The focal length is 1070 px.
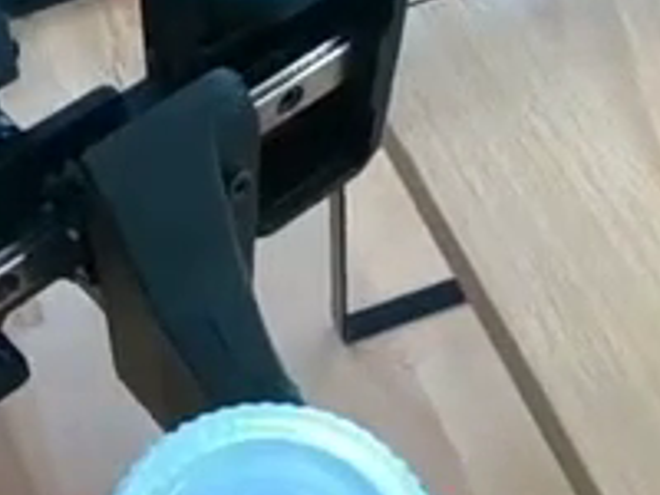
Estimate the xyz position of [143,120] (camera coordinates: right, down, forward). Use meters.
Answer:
(-0.027, -0.018, 0.156)

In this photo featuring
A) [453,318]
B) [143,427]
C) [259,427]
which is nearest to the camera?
[259,427]

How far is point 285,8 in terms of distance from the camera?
170 millimetres

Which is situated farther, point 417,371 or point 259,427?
point 417,371

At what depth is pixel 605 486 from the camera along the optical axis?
214mm

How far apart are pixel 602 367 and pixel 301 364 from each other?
18.1 cm

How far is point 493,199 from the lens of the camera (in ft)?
0.835

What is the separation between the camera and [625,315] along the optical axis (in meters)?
0.236

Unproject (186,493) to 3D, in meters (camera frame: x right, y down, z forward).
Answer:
(-0.013, 0.023, 0.096)

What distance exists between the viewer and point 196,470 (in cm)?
9.6

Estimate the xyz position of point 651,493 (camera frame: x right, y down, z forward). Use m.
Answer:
(0.061, 0.048, 0.213)

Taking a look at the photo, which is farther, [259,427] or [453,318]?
[453,318]

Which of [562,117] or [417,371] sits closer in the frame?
[562,117]

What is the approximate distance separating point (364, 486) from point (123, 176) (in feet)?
0.232

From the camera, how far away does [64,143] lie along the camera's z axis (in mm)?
159

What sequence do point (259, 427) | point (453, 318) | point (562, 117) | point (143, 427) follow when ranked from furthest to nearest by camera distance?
point (453, 318) > point (143, 427) > point (562, 117) > point (259, 427)

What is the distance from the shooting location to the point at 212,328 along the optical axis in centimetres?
14.5

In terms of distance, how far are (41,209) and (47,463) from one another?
0.239 meters

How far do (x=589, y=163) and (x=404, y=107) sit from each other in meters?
0.045

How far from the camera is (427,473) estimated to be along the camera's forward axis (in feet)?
1.217

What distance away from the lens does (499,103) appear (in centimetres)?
27.1

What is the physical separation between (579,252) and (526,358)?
0.097 ft
